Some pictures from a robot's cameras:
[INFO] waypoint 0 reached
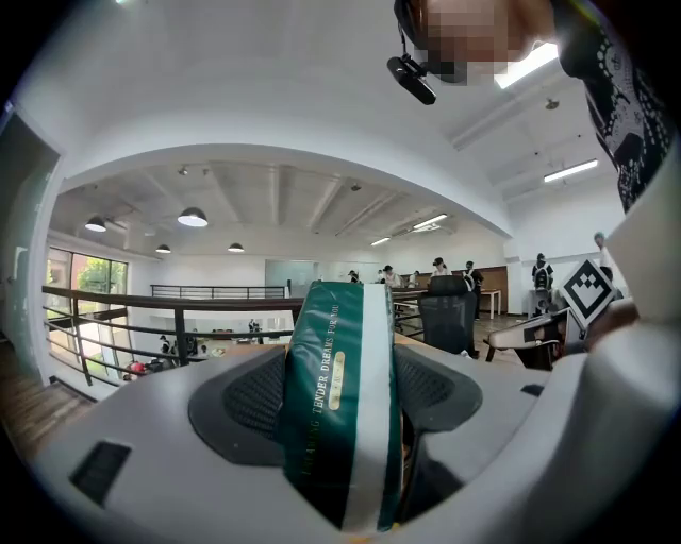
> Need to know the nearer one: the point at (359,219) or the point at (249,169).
the point at (249,169)
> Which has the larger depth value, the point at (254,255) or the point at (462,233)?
the point at (254,255)
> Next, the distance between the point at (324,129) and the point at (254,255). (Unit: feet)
18.2 ft
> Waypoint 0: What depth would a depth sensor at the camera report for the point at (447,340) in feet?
3.6 ft
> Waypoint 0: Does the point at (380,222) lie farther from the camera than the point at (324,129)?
yep
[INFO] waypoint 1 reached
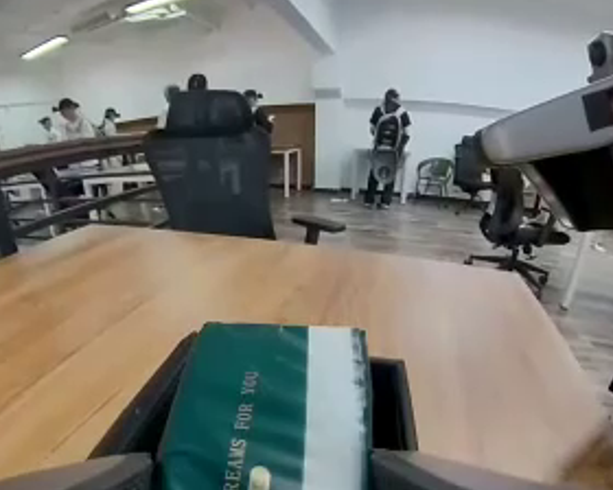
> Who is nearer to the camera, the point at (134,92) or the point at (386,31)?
the point at (386,31)
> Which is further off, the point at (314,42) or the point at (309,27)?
the point at (314,42)
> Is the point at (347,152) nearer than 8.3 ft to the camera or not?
nope
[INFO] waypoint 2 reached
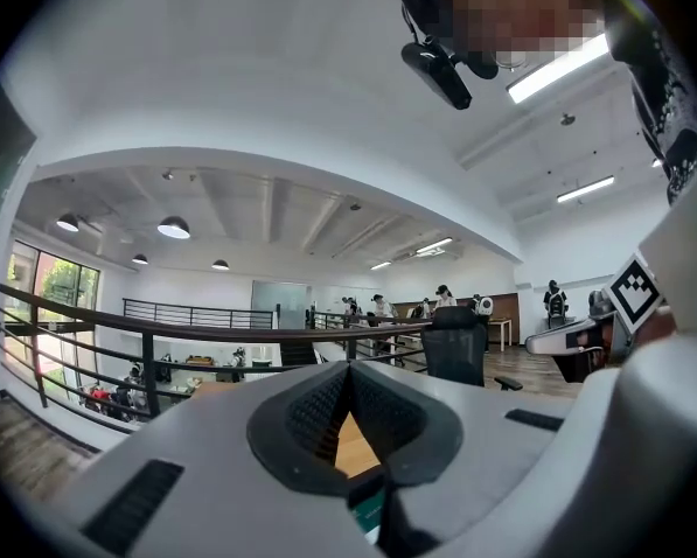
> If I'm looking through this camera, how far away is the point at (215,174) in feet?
9.0 ft
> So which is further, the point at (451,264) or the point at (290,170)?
the point at (451,264)
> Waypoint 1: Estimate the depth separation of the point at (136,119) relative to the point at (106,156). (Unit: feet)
14.1 ft
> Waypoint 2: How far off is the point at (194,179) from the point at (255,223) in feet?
8.1 ft
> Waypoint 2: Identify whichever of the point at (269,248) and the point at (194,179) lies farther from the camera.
the point at (269,248)
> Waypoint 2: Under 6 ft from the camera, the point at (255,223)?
nope
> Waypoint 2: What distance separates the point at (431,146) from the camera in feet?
7.0 ft
